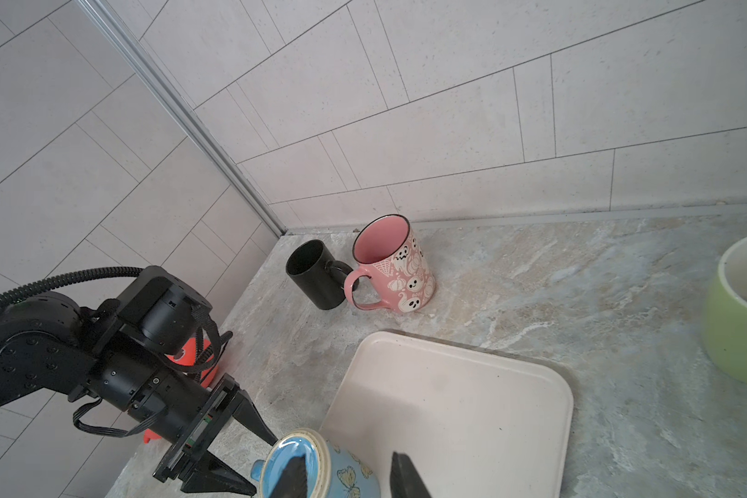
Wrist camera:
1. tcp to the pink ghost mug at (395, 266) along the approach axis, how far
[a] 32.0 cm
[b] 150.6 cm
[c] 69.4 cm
a
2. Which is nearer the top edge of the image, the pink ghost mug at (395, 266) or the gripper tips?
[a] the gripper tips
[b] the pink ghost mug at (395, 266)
b
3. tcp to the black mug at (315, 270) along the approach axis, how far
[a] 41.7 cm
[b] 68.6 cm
a
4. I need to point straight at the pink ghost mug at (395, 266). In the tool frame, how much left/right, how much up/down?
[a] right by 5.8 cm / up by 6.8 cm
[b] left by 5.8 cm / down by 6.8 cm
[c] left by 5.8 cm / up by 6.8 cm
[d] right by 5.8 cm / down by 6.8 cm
d
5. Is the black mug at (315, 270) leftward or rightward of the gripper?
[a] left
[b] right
a
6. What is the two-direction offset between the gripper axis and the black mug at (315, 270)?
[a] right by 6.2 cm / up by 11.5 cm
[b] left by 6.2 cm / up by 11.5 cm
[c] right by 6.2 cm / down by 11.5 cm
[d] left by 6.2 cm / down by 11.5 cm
d
